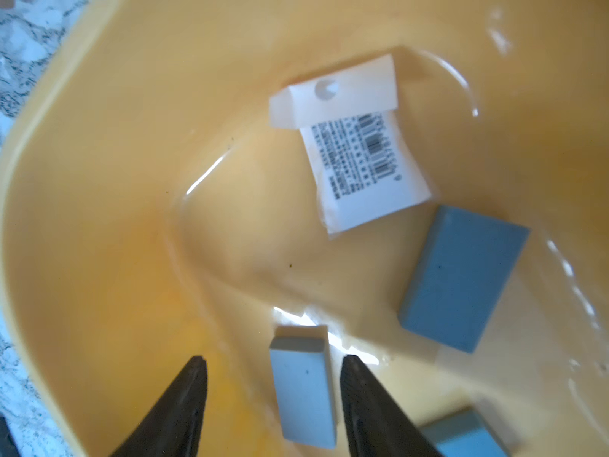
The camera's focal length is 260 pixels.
Query: If the end effector travels 1 centimetre straight along where it's pointed, does it stop short of the white printed wrapper?
Result: yes
Query: How far would the fingers have to move in a straight line to touch the larger blue block, in cm?
Result: 7 centimetres
Query: From the jaws, how far left or right is the white printed wrapper, in cm?
Result: 3 centimetres to the right
Query: Under 4.8 centimetres from my fingertips to the eraser?
Result: yes
